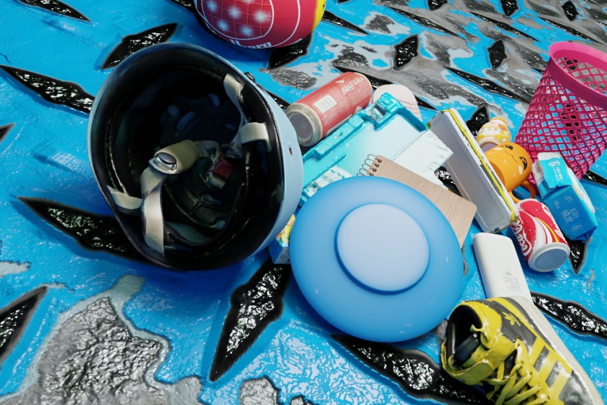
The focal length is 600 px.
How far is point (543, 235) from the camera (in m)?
0.869
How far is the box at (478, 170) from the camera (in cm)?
93.0
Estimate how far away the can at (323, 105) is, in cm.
90.9
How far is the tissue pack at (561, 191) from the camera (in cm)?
97.0
